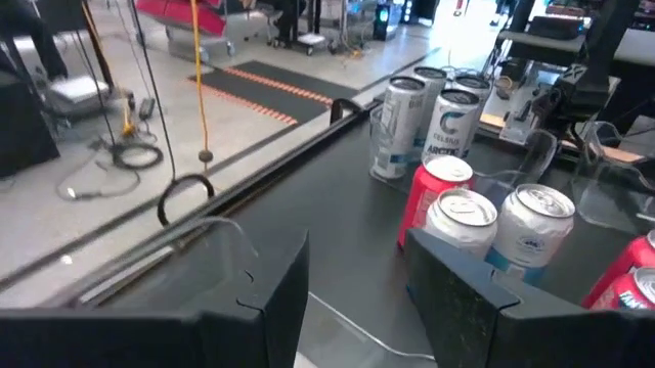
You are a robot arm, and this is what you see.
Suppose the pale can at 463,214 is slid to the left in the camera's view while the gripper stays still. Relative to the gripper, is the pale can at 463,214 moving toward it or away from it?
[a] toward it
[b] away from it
a

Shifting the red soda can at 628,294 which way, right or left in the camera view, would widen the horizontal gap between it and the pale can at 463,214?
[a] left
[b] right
b

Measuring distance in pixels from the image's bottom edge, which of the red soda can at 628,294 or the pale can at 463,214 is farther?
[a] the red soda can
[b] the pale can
b

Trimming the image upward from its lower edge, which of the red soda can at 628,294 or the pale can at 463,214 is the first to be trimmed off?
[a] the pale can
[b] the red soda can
b

